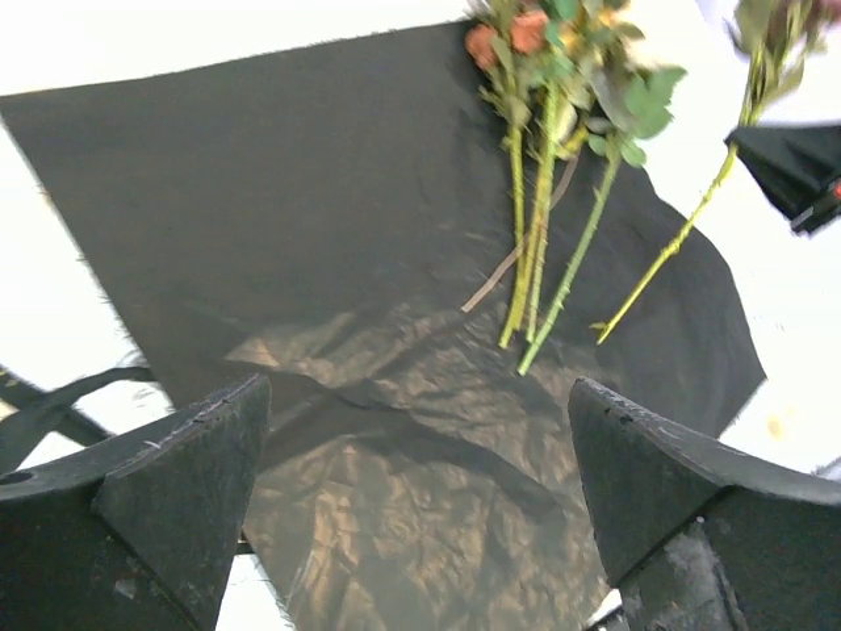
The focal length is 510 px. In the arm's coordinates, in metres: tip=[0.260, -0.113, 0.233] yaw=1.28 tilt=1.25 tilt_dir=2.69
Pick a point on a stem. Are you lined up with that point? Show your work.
Stem: at (521, 288)
Where the gripper would land if it went straight down: (278, 449)
Gap right in the image ≈ 0.195 m
Gap up in the image ≈ 0.149 m
Image right, in the arm's axes = (cos(yaw), sin(yaw)) = (cos(1.28), sin(1.28)) = (0.287, 0.958)
Image up, in the arm's axes = (-sin(yaw), cos(yaw)) = (-0.958, 0.287)
Move = gap right × image right + gap up × image up = 0.195 × (0.287, 0.958) + 0.149 × (-0.958, 0.287) = (-0.087, 0.230) m
New position = tip + move = (0.260, -0.113) + (-0.087, 0.230) = (0.173, 0.117) m
Distance to move = √((-0.087)² + 0.230²) = 0.246 m
Lined up (within 0.02 m)? 0.246 ≥ 0.02, so no
